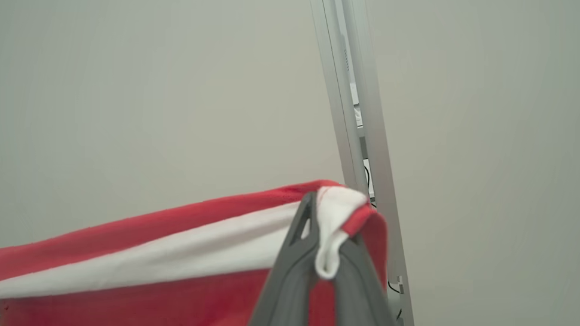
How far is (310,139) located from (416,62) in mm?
191

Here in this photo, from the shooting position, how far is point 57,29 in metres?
0.59

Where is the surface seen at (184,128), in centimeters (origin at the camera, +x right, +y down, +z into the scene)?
(-18.3, -6.0, 54.1)

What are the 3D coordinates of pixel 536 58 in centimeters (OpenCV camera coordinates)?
(31.7, -13.6, 35.0)

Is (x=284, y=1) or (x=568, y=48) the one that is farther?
(x=284, y=1)

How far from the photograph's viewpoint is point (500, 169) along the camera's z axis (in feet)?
1.26

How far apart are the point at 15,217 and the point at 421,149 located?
0.89 m

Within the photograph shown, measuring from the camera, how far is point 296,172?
1.598ft

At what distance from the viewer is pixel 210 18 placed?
493 millimetres

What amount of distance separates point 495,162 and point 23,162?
91.0 centimetres

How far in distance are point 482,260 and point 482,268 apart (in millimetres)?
14

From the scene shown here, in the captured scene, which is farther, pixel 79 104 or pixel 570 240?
pixel 79 104

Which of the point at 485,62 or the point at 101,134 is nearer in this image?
the point at 485,62

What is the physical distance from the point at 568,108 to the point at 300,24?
38.5 centimetres

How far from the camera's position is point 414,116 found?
1.365 ft

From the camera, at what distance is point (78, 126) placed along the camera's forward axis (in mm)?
614

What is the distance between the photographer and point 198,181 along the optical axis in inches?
21.63

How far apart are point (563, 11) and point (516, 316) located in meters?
0.44

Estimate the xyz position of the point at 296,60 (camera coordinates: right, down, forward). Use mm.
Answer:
(11, -156, 460)

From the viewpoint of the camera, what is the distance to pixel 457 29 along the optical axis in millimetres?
379

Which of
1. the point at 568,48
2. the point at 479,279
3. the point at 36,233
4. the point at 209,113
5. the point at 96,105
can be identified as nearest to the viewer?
the point at 568,48

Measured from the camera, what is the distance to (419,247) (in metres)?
0.44

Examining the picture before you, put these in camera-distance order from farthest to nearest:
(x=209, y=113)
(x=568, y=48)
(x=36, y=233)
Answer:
1. (x=36, y=233)
2. (x=209, y=113)
3. (x=568, y=48)
